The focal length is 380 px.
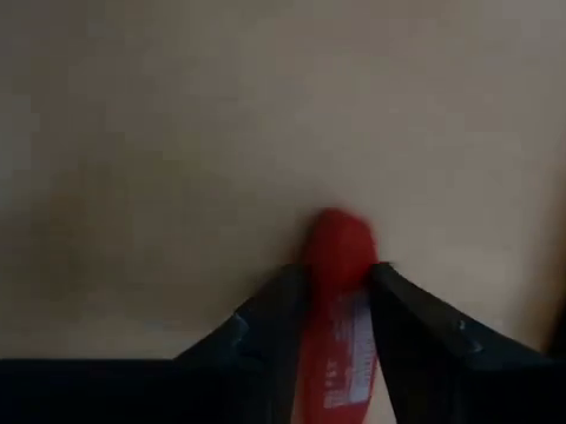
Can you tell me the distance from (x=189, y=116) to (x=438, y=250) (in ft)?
0.285

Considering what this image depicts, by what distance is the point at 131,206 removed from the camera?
0.098 meters

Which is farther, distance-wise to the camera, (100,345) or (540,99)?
(540,99)

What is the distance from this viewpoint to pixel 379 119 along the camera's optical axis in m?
0.111

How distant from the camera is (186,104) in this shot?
0.097 metres

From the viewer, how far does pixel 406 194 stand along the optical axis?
11.8 cm

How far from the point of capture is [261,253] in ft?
0.356

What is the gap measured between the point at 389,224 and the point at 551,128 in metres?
0.069

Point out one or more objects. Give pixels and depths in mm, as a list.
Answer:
- small red-handled screwdriver (337,317): 105 mm

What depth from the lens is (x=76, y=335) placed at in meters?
0.099

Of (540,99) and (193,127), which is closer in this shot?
(193,127)

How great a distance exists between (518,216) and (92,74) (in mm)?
137

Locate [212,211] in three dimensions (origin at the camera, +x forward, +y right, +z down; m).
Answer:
(0.103, -0.018, 0.000)

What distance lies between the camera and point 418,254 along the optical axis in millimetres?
122

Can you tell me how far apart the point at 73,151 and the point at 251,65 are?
0.048 meters

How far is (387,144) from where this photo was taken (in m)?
0.113

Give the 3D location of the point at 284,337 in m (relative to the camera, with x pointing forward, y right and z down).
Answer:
(0.068, 0.000, 0.022)
